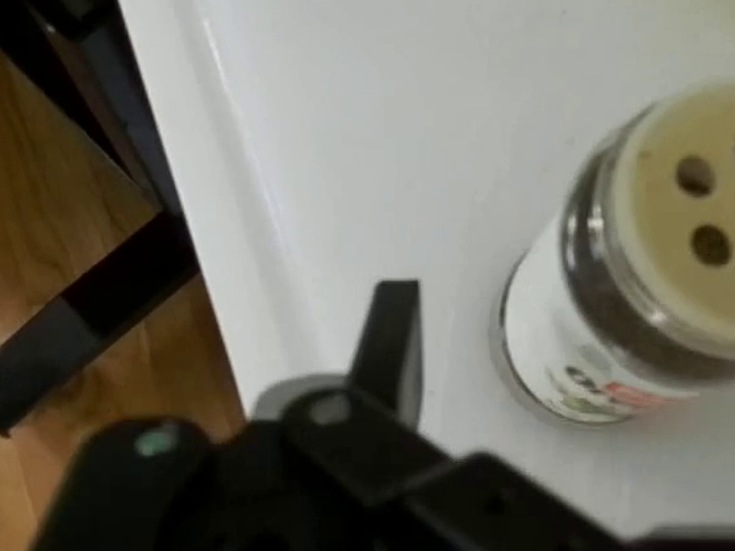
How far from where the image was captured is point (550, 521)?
89 mm

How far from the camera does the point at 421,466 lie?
0.10 meters

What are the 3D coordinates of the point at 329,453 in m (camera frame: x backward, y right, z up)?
(-0.110, -0.004, -0.020)

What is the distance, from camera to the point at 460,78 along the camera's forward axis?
249 millimetres

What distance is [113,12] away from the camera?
626 mm

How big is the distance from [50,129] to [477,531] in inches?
51.02

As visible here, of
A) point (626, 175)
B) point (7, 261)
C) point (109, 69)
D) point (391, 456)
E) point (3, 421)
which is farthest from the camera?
point (7, 261)

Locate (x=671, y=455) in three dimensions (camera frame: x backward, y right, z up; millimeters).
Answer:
(-226, 72, -43)

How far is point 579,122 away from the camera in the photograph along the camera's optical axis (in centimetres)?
24.6

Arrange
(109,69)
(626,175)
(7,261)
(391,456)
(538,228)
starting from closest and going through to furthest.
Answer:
(391,456), (626,175), (538,228), (109,69), (7,261)

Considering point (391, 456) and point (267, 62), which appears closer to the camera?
point (391, 456)

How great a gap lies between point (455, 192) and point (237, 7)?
75 mm

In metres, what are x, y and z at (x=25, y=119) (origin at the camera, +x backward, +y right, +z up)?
(-1.301, -0.434, 0.204)

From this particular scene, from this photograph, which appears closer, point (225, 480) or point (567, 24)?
point (225, 480)

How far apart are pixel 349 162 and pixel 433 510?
0.16 meters

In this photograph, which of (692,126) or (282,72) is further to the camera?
(282,72)

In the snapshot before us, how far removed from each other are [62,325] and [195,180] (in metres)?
0.90

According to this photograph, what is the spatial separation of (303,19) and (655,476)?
14.5 cm

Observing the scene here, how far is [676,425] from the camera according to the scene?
228 mm

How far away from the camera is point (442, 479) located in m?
0.10

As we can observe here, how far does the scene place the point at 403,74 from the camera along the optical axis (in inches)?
9.80

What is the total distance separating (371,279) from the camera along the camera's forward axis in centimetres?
23.6
